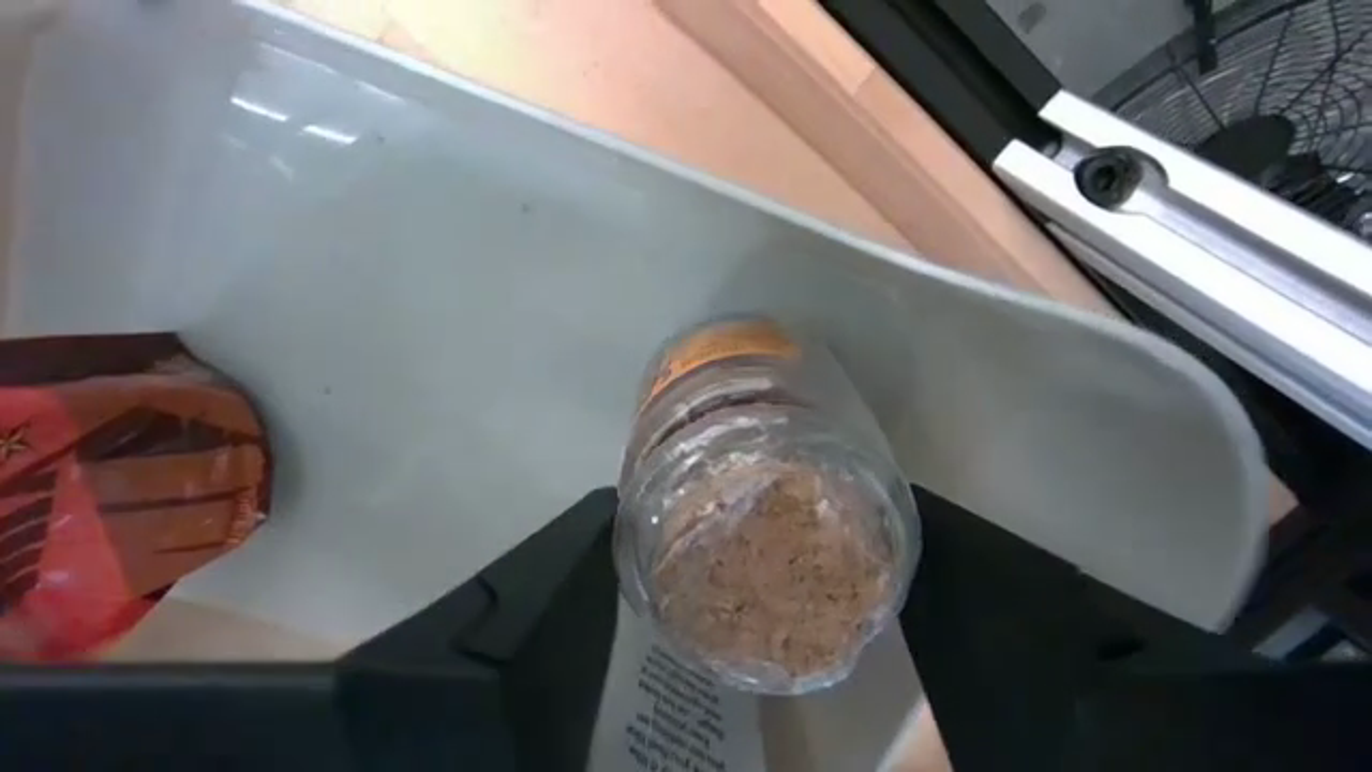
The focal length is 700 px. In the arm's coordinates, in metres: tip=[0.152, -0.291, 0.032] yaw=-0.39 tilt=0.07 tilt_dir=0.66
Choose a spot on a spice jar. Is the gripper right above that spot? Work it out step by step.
Spice jar: at (764, 535)
Spot straight below the gripper: (756, 513)
Gap right in the image ≈ -0.003 m
Gap up in the image ≈ 0.010 m (measured parallel to the ground, though from here the point appears below the landing spot)
Image right, in the arm's axes = (cos(yaw), sin(yaw)) = (cos(-0.39), sin(-0.39)) = (0.925, -0.380)
Image up, in the arm's axes = (-sin(yaw), cos(yaw)) = (0.380, 0.925)
Move = gap right * image right + gap up * image up = -0.003 * (0.925, -0.380) + 0.010 * (0.380, 0.925) = (0.001, 0.010) m
Target = tip + move = (0.152, -0.291) + (0.001, 0.010) = (0.153, -0.281) m
Length of the move = sqrt(0.001^2 + 0.010^2) = 0.010 m
Lined up (within 0.02 m)? 0.010 < 0.02, so yes
